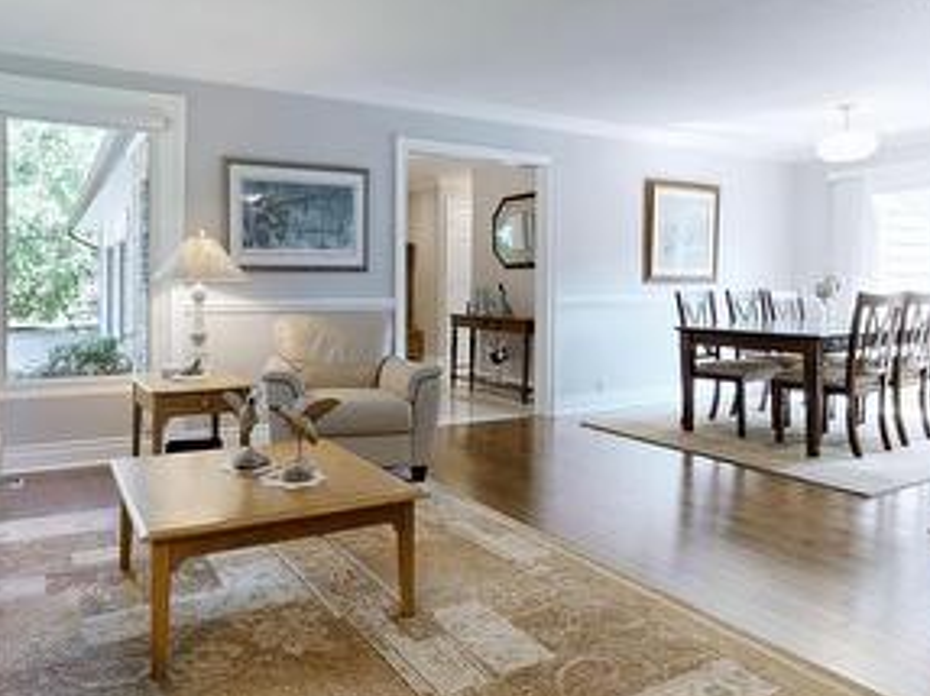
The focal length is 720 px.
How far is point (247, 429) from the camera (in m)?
2.377
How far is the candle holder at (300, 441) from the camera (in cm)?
224.8
